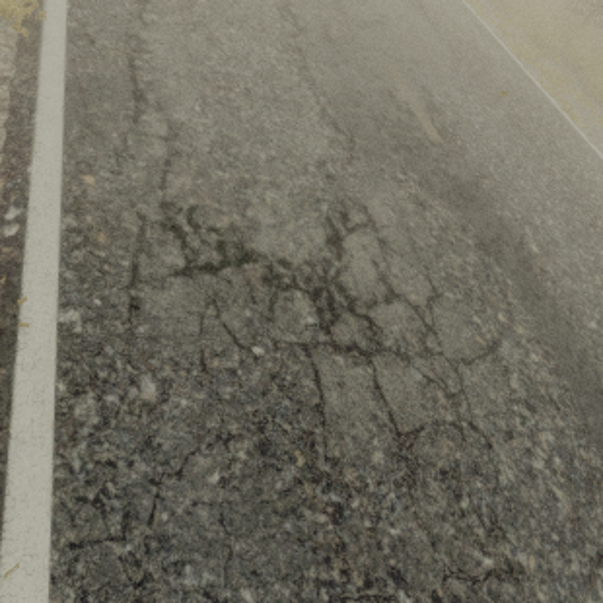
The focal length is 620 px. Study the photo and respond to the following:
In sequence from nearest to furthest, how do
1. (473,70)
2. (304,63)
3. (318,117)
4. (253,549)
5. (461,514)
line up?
(253,549) < (461,514) < (318,117) < (304,63) < (473,70)

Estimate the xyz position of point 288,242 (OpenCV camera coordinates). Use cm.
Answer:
(-7, -44, 435)

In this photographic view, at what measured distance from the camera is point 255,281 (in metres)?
4.01

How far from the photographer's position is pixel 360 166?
5327 mm

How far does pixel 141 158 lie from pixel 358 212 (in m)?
1.66

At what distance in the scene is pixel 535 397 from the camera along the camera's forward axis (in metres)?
4.24

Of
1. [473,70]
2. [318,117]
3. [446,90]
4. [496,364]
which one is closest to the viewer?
[496,364]

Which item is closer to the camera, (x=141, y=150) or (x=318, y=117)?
(x=141, y=150)

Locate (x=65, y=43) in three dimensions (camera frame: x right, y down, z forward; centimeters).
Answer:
(-188, -210, 497)

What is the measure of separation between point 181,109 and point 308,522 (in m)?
3.27

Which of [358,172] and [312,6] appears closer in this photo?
[358,172]

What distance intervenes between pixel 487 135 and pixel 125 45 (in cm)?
407

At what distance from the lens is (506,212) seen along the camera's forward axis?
19.1ft

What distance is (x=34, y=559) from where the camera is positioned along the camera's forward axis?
271 centimetres

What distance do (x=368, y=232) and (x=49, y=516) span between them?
2.81 metres

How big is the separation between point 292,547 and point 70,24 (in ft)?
14.7

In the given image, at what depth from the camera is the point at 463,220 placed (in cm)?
539

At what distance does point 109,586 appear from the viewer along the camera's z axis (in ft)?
8.96

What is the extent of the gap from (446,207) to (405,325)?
1692 mm

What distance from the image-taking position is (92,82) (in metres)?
4.76

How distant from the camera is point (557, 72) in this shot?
10.7 m

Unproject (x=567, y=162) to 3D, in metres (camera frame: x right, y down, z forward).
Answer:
(3.44, -1.81, 7.52)

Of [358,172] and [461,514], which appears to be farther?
[358,172]
